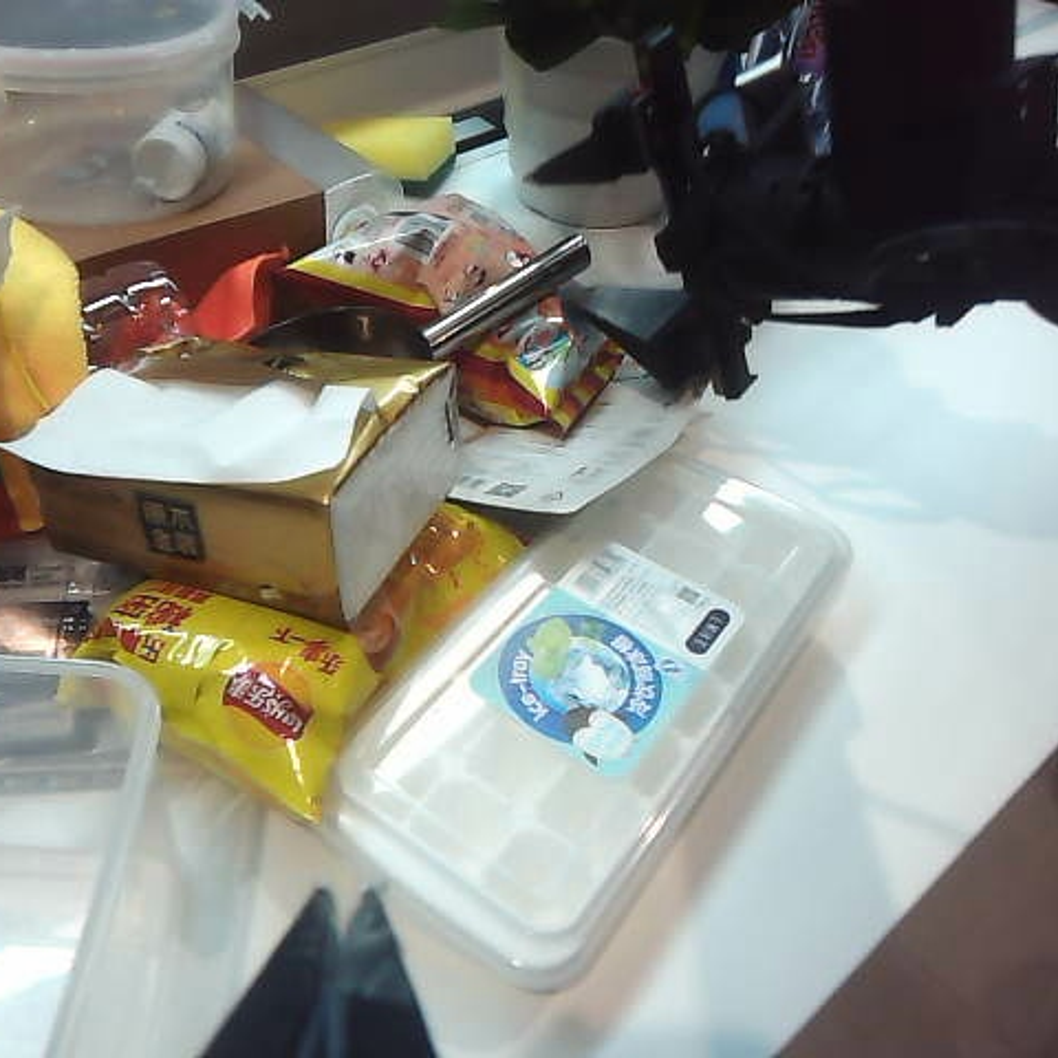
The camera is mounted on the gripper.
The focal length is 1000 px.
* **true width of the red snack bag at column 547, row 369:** 6.2 cm
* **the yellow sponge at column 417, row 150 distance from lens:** 71.9 cm
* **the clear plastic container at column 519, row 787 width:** 11.1 cm
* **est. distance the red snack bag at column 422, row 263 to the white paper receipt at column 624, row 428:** 13.2 cm
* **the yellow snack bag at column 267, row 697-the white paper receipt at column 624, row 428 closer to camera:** the yellow snack bag
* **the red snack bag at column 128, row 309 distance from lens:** 44.3 cm
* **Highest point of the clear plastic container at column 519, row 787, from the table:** 3.0 cm
